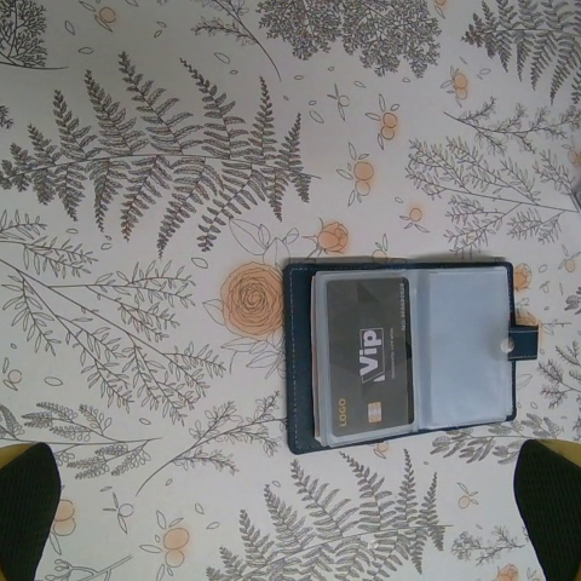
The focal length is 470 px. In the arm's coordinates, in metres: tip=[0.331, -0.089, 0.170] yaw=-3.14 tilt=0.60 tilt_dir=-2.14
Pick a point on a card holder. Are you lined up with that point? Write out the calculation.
Card holder: pixel (456, 326)
Going straight down, the gripper lands at: (176, 373)
Gap right in the image ≈ 0.163 m
Gap up in the image ≈ 0.021 m
Image right, in the arm's axes = (cos(yaw), sin(yaw)) = (cos(-3.14), sin(-3.14)) = (-1.000, -0.002)
Image up, in the arm's axes = (-sin(yaw), cos(yaw)) = (0.002, -1.000)
Move = gap right × image right + gap up × image up = 0.163 × (-1.000, -0.002) + 0.021 × (0.002, -1.000) = (-0.163, -0.021) m
Goal = tip + move = (0.331, -0.089) + (-0.163, -0.021) = (0.168, -0.110) m
Distance to move = √((-0.163)² + (-0.021)²) = 0.164 m
Lined up (within 0.02 m)? 0.164 ≥ 0.02, so no
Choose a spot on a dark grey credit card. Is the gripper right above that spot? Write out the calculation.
Dark grey credit card: pixel (367, 311)
Going straight down, the gripper lands at: (176, 373)
Gap right in the image ≈ 0.104 m
Gap up in the image ≈ 0.030 m
Image right, in the arm's axes = (cos(yaw), sin(yaw)) = (cos(-3.14), sin(-3.14)) = (-1.000, -0.002)
Image up, in the arm's axes = (-sin(yaw), cos(yaw)) = (0.002, -1.000)
Move = gap right × image right + gap up × image up = 0.104 × (-1.000, -0.002) + 0.030 × (0.002, -1.000) = (-0.104, -0.030) m
Goal = tip + move = (0.331, -0.089) + (-0.104, -0.030) = (0.227, -0.119) m
Distance to move = √((-0.104)² + (-0.030)²) = 0.108 m
Lined up (within 0.02 m)? 0.108 ≥ 0.02, so no
